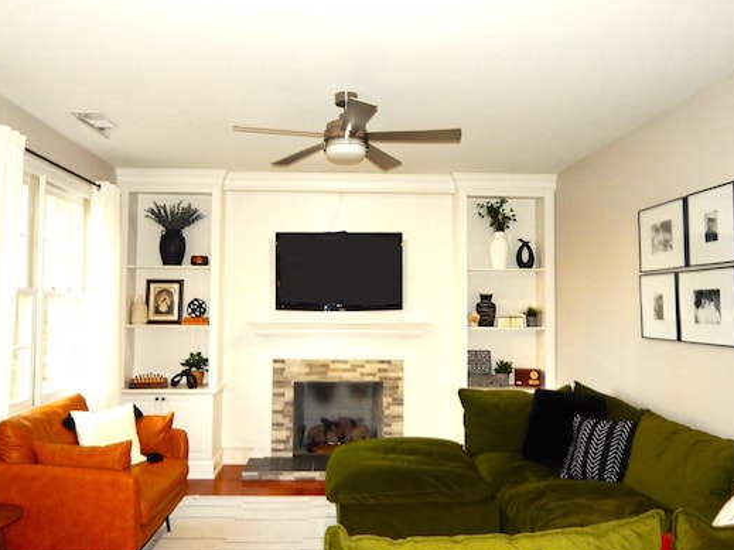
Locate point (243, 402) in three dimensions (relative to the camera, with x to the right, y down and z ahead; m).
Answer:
(-1.15, 1.19, 5.50)

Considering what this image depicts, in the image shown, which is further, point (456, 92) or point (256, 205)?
point (256, 205)

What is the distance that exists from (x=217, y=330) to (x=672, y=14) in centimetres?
408

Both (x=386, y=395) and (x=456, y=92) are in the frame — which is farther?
(x=386, y=395)

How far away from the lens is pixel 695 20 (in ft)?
8.37

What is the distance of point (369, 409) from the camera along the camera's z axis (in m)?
5.70

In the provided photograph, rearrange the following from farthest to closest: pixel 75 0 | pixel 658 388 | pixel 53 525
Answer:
pixel 658 388
pixel 53 525
pixel 75 0

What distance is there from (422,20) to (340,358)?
11.8 feet

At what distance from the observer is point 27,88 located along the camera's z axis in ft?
10.8

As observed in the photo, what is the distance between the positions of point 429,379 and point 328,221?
1774 millimetres

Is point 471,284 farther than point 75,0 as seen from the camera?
Yes

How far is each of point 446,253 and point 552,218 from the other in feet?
3.33

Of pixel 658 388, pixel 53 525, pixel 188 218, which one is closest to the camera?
pixel 53 525

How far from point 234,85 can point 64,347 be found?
2565 mm

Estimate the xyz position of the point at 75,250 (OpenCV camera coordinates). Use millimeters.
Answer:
(-2308, -191, 4623)

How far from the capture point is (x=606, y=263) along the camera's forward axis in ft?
14.8

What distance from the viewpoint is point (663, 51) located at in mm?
2861

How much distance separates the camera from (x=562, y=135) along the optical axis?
13.9 feet

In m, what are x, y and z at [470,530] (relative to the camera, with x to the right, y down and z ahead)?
(0.58, 1.43, 3.34)

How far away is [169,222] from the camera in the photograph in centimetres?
535

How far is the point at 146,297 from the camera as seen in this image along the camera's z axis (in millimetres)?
5436

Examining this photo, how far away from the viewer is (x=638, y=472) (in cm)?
318

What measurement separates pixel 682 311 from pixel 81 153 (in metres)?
4.35
